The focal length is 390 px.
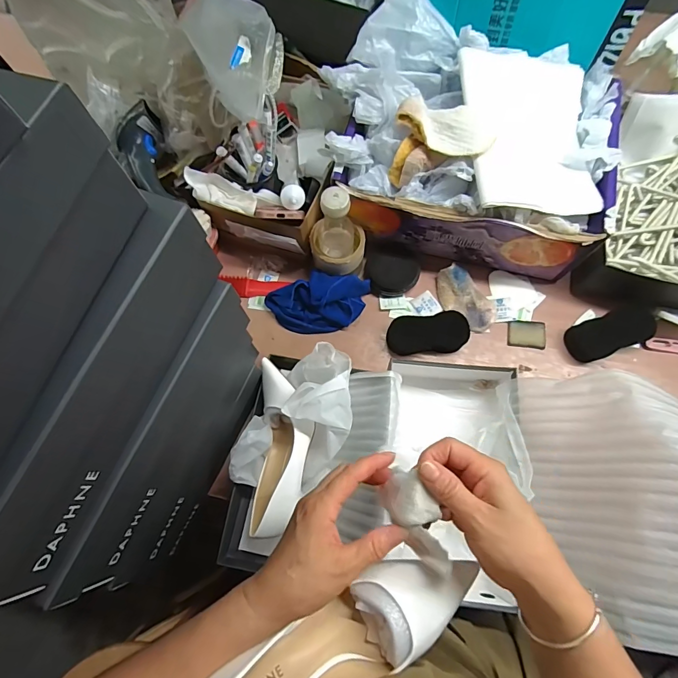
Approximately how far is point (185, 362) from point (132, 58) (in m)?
0.49

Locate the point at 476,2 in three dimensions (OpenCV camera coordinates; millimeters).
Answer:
(199, -486, 561)

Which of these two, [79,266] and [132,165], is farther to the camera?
[132,165]

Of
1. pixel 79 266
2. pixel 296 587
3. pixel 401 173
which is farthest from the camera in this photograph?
pixel 401 173

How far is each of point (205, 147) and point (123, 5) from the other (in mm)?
198

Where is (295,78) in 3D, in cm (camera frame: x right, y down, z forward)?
(-7.9, -47.8, 71.1)

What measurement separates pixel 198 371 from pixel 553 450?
42.3 centimetres

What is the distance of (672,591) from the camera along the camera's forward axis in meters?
0.36

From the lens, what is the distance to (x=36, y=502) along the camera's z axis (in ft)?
0.83

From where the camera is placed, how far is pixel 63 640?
1.11 metres

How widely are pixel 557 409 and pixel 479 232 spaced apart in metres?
0.28

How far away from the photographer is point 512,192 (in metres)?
0.53

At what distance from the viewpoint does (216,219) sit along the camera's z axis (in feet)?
2.17

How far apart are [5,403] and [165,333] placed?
121mm

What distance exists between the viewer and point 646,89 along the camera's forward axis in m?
0.67

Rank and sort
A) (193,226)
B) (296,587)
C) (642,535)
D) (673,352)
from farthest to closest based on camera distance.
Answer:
1. (673,352)
2. (642,535)
3. (193,226)
4. (296,587)

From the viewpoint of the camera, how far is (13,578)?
0.26m

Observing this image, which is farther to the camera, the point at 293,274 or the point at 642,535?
the point at 293,274

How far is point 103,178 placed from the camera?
245 mm

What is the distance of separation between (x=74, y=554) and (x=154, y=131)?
602 millimetres

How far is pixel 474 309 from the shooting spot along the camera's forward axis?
647 millimetres

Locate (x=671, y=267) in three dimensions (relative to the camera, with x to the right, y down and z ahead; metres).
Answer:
(0.530, -0.114, 0.618)

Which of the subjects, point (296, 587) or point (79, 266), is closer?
point (79, 266)
